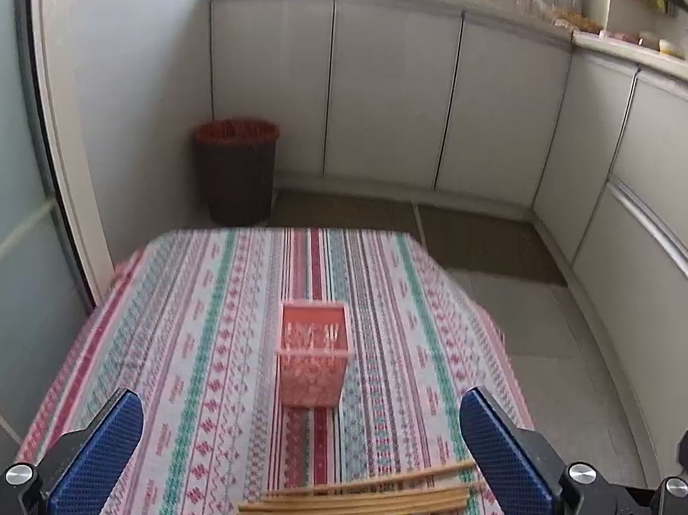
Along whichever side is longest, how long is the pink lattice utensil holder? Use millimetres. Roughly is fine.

roughly 120 mm

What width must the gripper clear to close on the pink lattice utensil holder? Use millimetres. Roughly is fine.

roughly 72 mm

